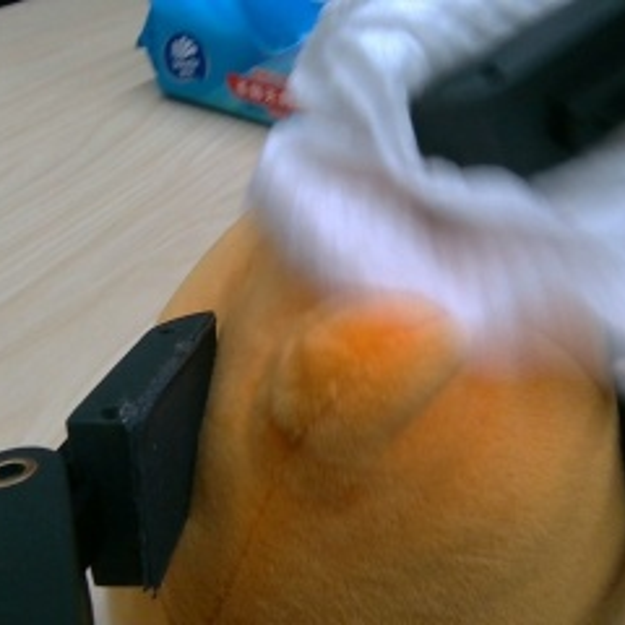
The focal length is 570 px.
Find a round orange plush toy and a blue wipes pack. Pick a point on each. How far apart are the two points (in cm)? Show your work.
Round orange plush toy: pixel (410, 488), depth ≈ 6.9 cm
Blue wipes pack: pixel (222, 45), depth ≈ 32.2 cm
Offset in the image plane ≈ 19.2 cm
Depth offset = 32.2 - 6.9 = 25.3 cm
Distance = sqrt(offset in the image plane^2 + depth offset^2) = sqrt(19.2^2 + 25.3^2) = 31.8 cm
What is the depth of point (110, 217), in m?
0.28
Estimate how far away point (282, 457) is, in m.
0.07
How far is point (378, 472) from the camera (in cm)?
6.9
